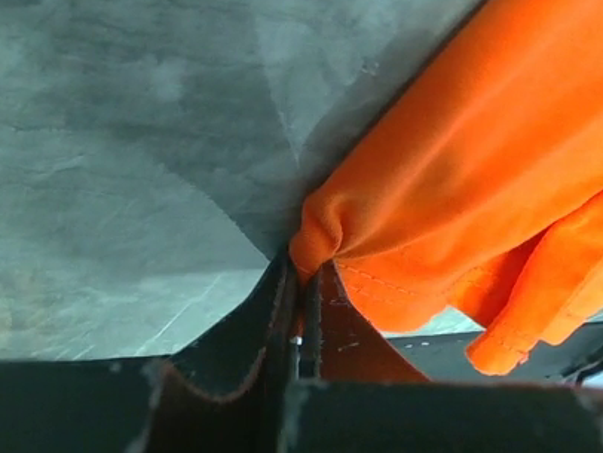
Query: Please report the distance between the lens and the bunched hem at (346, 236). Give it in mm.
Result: 132 mm.
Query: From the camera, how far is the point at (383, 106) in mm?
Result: 109 mm.
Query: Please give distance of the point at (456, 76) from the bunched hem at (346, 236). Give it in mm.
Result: 46 mm.
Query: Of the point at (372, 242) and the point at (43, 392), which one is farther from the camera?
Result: The point at (372, 242).
